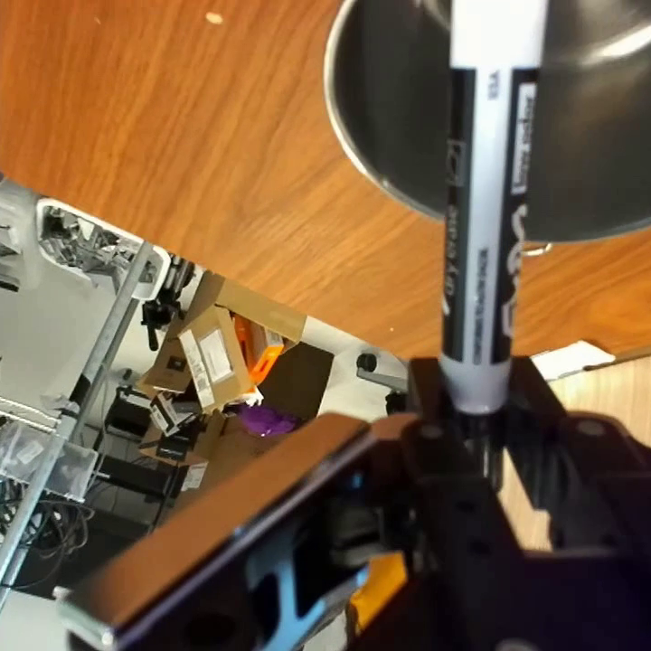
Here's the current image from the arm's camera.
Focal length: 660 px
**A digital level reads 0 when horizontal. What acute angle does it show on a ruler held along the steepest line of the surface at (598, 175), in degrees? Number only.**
87

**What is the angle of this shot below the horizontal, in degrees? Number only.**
24

